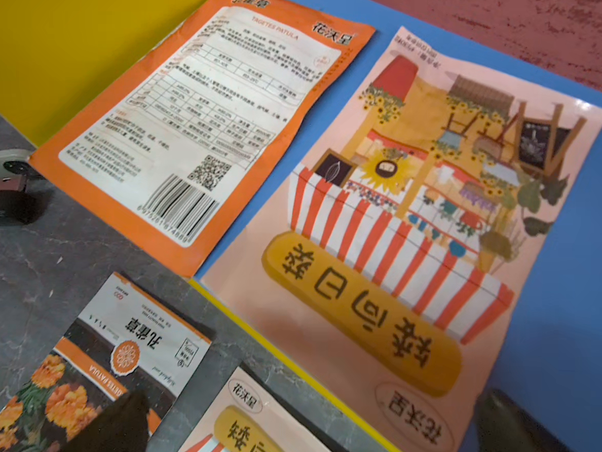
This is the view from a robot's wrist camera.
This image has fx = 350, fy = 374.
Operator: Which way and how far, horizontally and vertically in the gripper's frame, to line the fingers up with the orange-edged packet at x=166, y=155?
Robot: left by 7.2cm, then up by 3.4cm
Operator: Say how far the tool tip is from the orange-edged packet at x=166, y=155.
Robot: 13.3cm
